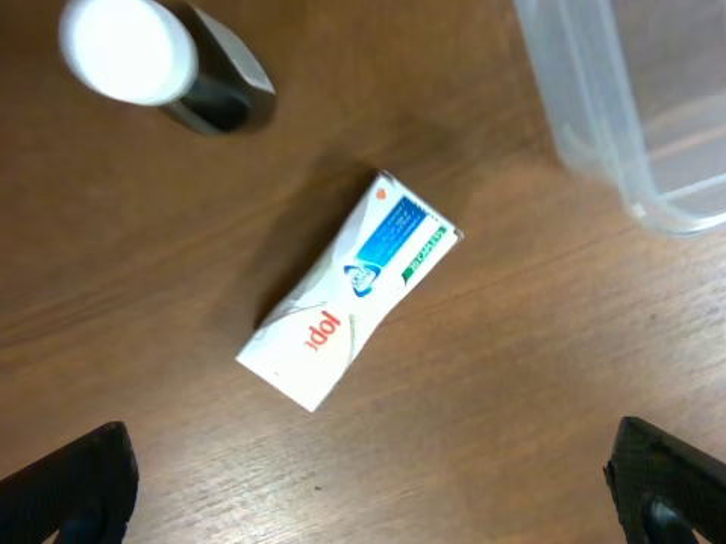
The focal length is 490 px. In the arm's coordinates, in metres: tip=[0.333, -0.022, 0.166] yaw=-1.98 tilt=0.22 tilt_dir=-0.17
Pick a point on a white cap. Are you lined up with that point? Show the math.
White cap: at (125, 38)
Spot straight below the gripper: (391, 272)
Error right in the picture ≈ -0.074 m
Error up in the picture ≈ 0.086 m
Picture right, in the arm's axes = (cos(yaw), sin(yaw)) = (cos(-1.98), sin(-1.98)) = (-0.398, -0.917)
Picture up, in the arm's axes = (-sin(yaw), cos(yaw)) = (0.917, -0.398)
Move = error right × picture right + error up × picture up = -0.074 × (-0.398, -0.917) + 0.086 × (0.917, -0.398) = (0.108, 0.034) m
Target = tip + move = (0.333, -0.022) + (0.108, 0.034) = (0.441, 0.012) m
Distance to move = √(0.108² + 0.034²) = 0.113 m
Lined up (within 0.02 m)? 0.113 ≥ 0.02, so no
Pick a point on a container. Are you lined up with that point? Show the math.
Container: at (700, 88)
Spot straight below the gripper: (391, 272)
Error right in the picture ≈ 0.150 m
Error up in the picture ≈ 0.088 m
Picture right, in the arm's axes = (cos(yaw), sin(yaw)) = (cos(-1.98), sin(-1.98)) = (-0.398, -0.917)
Picture up, in the arm's axes = (-sin(yaw), cos(yaw)) = (0.917, -0.398)
Move = error right × picture right + error up × picture up = 0.150 × (-0.398, -0.917) + 0.088 × (0.917, -0.398) = (0.021, -0.173) m
Target = tip + move = (0.333, -0.022) + (0.021, -0.173) = (0.354, -0.195) m
Distance to move = √(0.021² + (-0.173)²) = 0.174 m
Lined up (within 0.02 m)? 0.174 ≥ 0.02, so no
